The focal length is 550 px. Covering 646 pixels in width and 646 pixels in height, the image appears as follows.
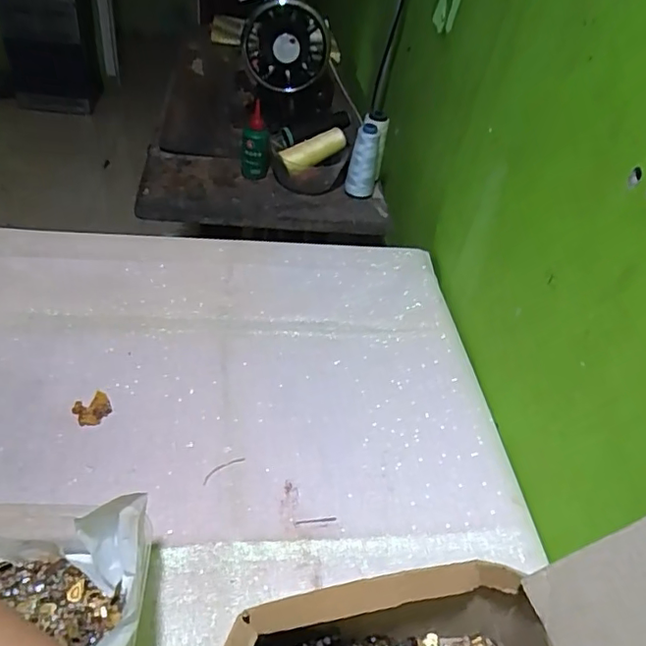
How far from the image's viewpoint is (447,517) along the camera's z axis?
0.50 meters

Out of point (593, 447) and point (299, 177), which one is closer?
point (593, 447)

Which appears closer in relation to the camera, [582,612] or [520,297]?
[582,612]

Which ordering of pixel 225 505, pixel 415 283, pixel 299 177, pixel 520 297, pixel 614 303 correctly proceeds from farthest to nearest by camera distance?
1. pixel 299 177
2. pixel 415 283
3. pixel 520 297
4. pixel 225 505
5. pixel 614 303

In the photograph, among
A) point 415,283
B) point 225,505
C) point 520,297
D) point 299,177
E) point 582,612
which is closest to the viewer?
point 582,612

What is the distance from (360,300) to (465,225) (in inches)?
6.24

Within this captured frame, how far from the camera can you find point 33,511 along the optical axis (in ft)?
1.28

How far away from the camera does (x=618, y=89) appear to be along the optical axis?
16.28 inches

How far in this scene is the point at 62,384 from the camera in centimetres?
56.7

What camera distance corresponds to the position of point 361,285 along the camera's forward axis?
0.71 metres

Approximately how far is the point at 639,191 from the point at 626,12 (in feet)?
0.44

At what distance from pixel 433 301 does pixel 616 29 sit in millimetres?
351

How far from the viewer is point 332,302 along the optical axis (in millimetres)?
681

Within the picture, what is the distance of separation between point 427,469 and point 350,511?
0.298 ft

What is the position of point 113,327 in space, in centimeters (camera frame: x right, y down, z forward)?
(-23.7, 0.5, 62.1)

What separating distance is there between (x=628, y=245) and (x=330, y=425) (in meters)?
0.31

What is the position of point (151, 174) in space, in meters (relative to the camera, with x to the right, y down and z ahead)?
(-0.274, -0.238, 0.880)

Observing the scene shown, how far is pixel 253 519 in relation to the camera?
477mm

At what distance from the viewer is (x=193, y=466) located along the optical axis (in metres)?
0.50

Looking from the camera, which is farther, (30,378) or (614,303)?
(30,378)

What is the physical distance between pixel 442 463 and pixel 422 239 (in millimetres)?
384

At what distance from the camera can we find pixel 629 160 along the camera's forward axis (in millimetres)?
401

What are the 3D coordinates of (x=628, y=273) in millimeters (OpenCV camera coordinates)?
(221, -36, 398)
